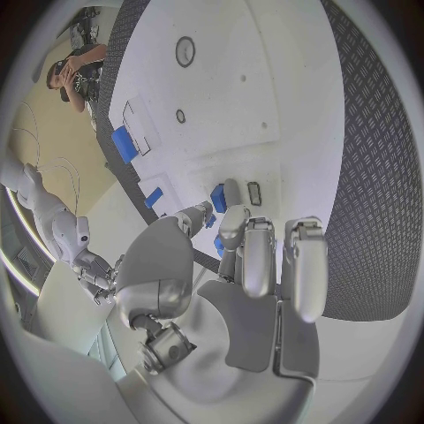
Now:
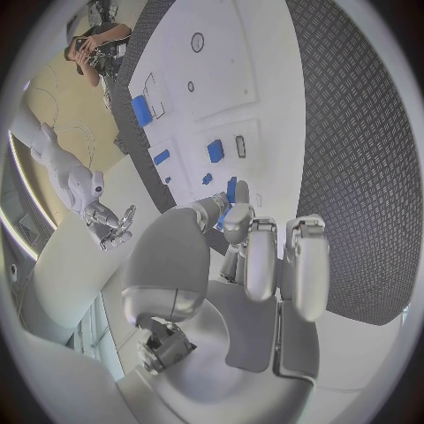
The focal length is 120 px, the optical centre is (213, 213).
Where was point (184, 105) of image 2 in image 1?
[173, 139]
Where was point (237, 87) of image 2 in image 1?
[251, 118]
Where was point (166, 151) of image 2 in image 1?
[158, 190]
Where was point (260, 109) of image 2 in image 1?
[283, 148]
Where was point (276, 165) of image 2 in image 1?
[298, 214]
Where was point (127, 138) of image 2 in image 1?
[116, 169]
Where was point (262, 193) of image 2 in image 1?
[279, 238]
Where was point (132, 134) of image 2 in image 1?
[119, 166]
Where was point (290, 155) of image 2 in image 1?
[316, 204]
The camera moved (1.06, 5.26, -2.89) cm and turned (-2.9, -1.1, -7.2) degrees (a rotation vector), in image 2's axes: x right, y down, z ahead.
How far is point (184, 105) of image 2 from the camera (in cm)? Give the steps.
Match in image 1: (173, 139)
Lens distortion: too large to triangulate
Depth by eye ~ 16.1 cm
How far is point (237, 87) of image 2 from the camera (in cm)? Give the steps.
Match in image 1: (251, 118)
Lens distortion: too large to triangulate
Depth by eye ~ 10.1 cm
